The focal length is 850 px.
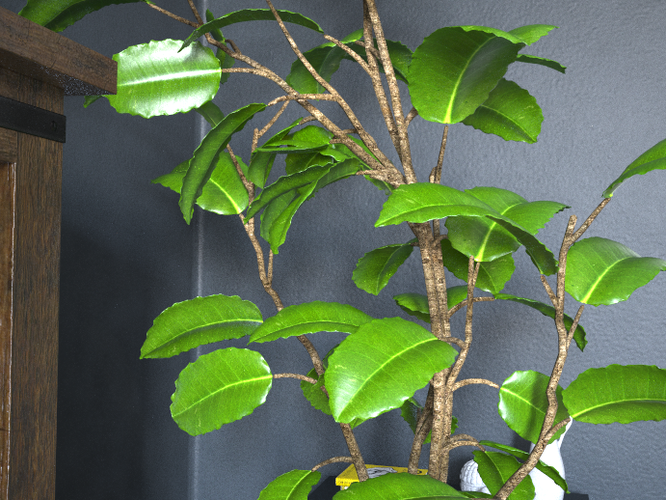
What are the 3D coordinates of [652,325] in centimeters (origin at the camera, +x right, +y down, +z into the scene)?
(79, 19, 210)

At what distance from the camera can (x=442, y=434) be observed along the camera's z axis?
1.13 meters

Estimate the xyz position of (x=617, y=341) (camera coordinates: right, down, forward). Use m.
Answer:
(0.71, 0.23, 2.12)

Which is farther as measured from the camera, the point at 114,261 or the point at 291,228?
the point at 291,228

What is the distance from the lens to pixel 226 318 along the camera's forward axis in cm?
144

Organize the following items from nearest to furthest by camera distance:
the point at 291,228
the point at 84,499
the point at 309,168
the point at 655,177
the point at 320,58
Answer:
the point at 309,168 → the point at 320,58 → the point at 84,499 → the point at 655,177 → the point at 291,228

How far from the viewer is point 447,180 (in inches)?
88.0

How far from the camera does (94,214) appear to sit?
6.14 ft

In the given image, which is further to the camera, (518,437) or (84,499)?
(518,437)

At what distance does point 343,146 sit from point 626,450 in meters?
1.27

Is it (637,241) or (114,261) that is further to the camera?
(637,241)

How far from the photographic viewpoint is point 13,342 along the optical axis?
0.89 meters

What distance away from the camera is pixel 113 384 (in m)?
1.96

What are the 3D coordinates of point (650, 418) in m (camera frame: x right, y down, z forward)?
(0.39, 0.21, 1.04)

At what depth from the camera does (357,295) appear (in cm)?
229

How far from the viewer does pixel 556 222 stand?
2163 mm

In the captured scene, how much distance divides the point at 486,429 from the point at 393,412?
24 cm

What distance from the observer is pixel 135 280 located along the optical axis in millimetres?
2056

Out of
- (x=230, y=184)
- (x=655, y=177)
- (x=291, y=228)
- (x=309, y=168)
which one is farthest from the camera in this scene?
(x=291, y=228)

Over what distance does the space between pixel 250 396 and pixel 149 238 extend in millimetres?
962

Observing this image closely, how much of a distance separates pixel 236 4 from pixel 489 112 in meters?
1.25

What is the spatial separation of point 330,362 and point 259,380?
0.31m

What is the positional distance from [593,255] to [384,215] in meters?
0.39
